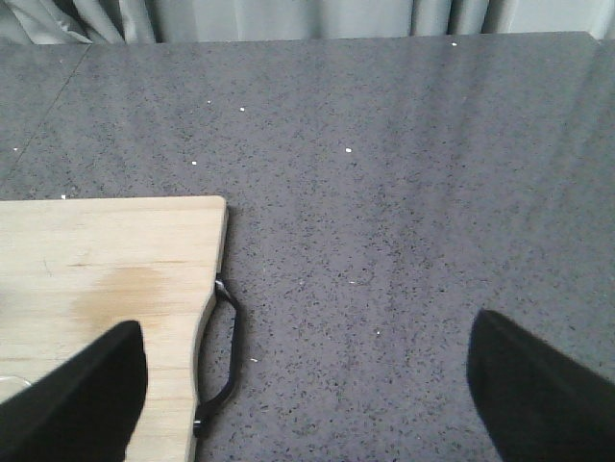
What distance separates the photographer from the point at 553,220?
0.40 metres

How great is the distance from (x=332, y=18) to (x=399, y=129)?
0.756ft

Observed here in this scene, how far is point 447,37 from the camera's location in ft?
2.08

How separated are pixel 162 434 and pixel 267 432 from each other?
0.06 meters

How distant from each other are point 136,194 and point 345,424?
10.76 inches

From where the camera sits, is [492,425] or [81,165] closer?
[492,425]

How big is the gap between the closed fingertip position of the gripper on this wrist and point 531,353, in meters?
0.05

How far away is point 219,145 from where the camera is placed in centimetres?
47.9

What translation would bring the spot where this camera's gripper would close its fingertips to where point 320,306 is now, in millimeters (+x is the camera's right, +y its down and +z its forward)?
(6, 31, 227)

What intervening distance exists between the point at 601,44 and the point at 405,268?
1.540 ft

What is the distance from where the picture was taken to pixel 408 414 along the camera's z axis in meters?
0.29

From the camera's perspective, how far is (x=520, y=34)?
63.6cm

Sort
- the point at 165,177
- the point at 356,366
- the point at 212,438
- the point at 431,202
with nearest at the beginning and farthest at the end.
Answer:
1. the point at 212,438
2. the point at 356,366
3. the point at 431,202
4. the point at 165,177

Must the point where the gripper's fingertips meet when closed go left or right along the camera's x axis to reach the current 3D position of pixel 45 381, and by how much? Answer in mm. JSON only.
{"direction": "left", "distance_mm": 49}

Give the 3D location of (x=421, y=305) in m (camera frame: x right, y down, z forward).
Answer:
(0.080, 0.062, 0.343)

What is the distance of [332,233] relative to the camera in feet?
1.29

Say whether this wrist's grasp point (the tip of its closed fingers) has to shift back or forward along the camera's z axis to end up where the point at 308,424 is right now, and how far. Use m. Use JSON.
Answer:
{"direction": "forward", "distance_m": 0.168}

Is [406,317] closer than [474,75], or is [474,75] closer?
[406,317]

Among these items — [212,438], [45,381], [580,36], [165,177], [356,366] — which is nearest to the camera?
[45,381]

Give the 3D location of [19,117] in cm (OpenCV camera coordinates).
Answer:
(-31.8, -11.2, 51.9)

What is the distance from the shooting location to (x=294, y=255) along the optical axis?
14.87 inches

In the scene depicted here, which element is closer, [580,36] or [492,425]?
[492,425]

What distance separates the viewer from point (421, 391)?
0.30m

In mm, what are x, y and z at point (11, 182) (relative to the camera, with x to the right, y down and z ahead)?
(-281, -36, 445)

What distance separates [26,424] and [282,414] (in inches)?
9.31

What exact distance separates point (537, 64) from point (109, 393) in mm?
623

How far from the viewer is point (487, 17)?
64.0 centimetres
